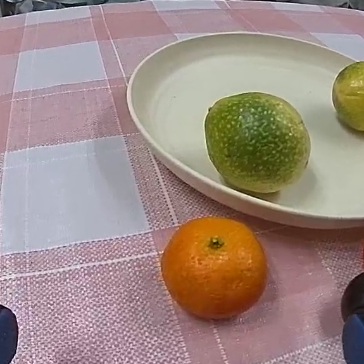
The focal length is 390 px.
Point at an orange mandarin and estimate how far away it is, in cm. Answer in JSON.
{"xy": [212, 267], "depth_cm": 13.1}
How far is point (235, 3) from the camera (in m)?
0.425
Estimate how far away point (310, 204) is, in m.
0.189
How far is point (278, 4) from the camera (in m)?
0.437
